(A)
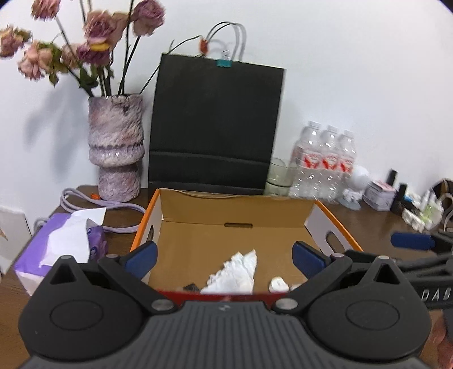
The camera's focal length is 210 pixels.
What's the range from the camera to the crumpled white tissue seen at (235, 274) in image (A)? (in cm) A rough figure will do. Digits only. 27
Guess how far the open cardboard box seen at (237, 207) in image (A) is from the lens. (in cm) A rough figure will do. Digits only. 41
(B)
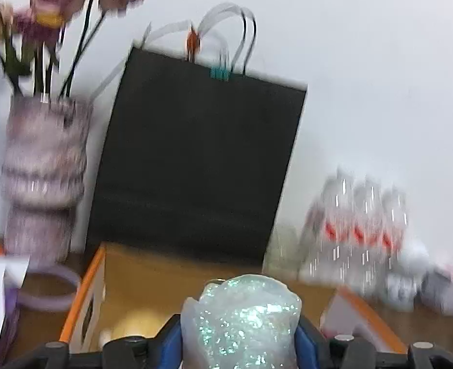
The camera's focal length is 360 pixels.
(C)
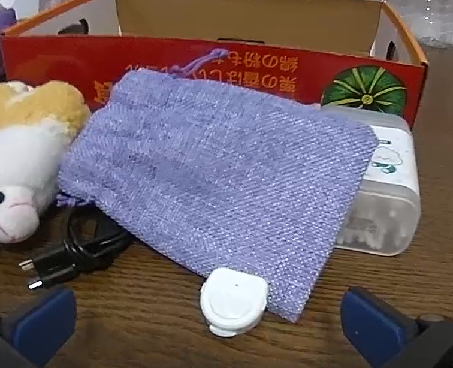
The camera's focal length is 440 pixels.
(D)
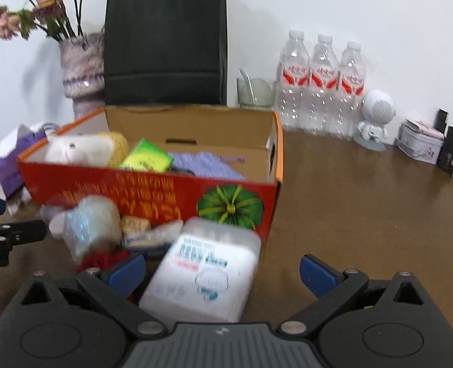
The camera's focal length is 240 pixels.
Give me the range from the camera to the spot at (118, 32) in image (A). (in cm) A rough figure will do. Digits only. 23
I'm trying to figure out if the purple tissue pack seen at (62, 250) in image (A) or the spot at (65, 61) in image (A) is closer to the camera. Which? purple tissue pack seen at (62, 250) in image (A)
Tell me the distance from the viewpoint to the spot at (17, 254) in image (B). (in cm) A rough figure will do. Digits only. 45
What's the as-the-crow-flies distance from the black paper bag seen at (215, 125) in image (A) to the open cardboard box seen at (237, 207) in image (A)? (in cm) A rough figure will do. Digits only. 17
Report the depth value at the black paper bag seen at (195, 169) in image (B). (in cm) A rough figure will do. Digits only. 48
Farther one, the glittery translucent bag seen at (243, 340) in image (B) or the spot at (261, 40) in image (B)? spot at (261, 40) in image (B)
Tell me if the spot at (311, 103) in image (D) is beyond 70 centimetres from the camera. No
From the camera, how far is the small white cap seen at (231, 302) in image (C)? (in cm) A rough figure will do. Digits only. 18
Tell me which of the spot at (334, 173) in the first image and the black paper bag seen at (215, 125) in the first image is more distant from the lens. spot at (334, 173) in the first image
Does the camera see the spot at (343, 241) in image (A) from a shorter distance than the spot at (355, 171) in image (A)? Yes
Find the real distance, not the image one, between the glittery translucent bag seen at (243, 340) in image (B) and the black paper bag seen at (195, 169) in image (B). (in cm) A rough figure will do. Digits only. 37
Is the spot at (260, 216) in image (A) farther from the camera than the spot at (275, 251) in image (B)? No
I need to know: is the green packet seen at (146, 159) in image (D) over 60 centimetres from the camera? No
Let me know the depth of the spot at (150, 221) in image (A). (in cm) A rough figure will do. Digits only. 30
